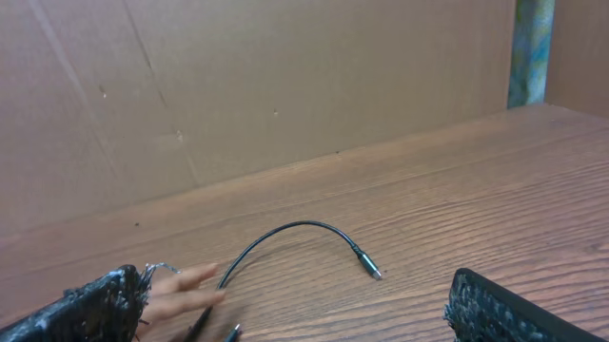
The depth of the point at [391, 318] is 279 millimetres.
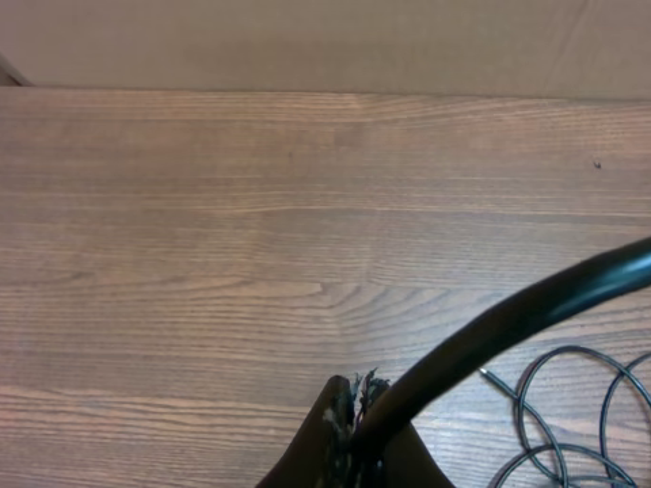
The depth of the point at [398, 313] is 448 millimetres.
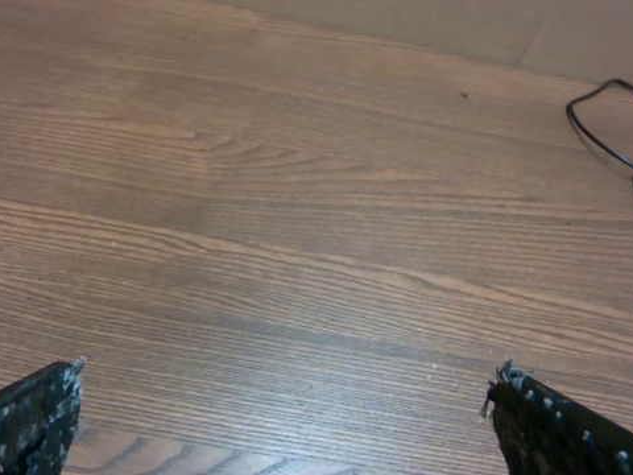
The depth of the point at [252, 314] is 333 millimetres.
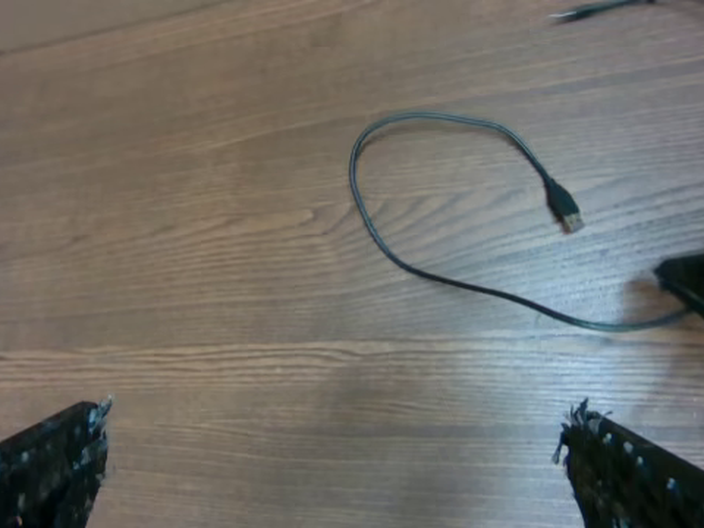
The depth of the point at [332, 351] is 417 millimetres.
